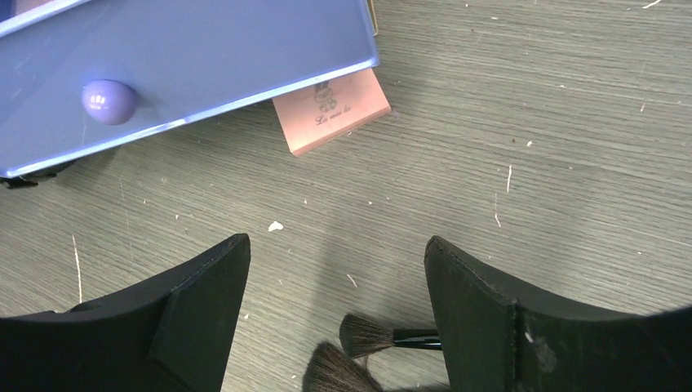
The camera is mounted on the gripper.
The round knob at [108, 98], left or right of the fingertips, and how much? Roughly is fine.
left 9 cm

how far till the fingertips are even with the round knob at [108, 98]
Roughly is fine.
3 cm

